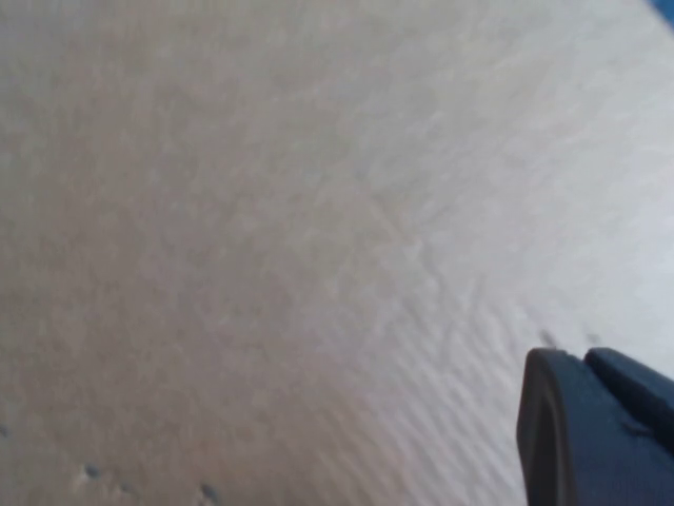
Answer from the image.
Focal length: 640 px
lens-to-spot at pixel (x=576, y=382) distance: 0.100 meters.
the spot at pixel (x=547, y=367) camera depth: 0.108 meters.
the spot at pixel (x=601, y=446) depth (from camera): 0.081 meters.
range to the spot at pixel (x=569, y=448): 0.081 meters.
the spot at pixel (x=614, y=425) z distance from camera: 0.087 meters.
